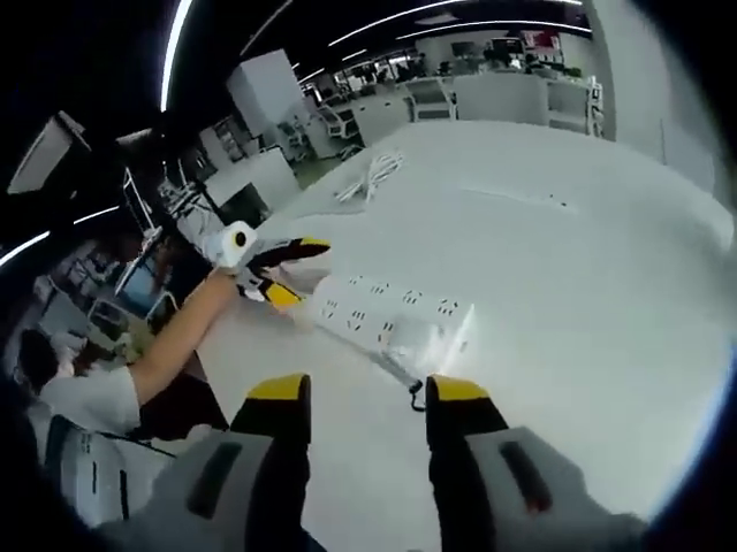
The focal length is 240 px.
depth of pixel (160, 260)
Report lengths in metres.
1.250

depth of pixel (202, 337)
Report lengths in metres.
0.410

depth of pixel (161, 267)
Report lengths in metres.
1.251

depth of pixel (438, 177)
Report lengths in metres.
0.507

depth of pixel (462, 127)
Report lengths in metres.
0.742

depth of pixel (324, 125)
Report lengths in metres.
3.187

